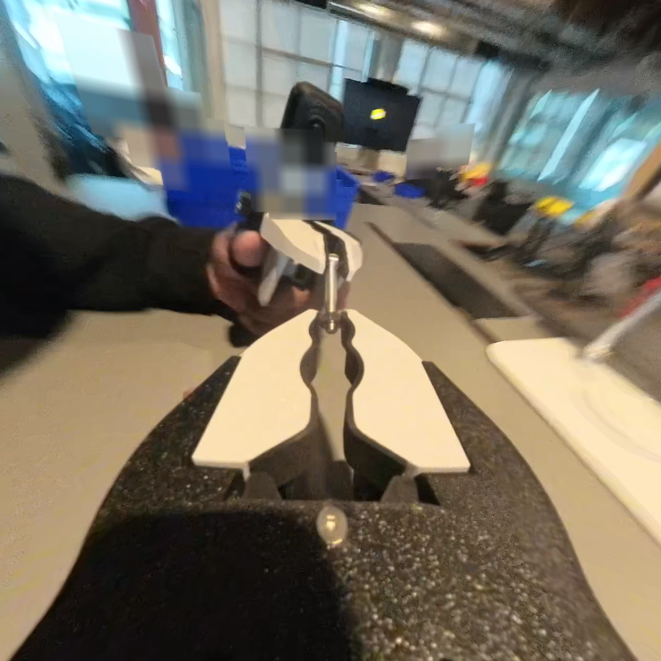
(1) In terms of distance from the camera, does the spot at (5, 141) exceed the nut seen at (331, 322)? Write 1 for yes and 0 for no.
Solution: 1
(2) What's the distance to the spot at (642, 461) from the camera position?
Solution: 22.9 cm
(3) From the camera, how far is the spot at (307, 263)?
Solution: 14.1 cm
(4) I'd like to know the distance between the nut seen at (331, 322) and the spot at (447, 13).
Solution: 639.6 cm
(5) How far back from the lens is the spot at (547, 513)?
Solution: 5.4 cm
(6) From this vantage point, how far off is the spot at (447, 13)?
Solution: 411.6 cm
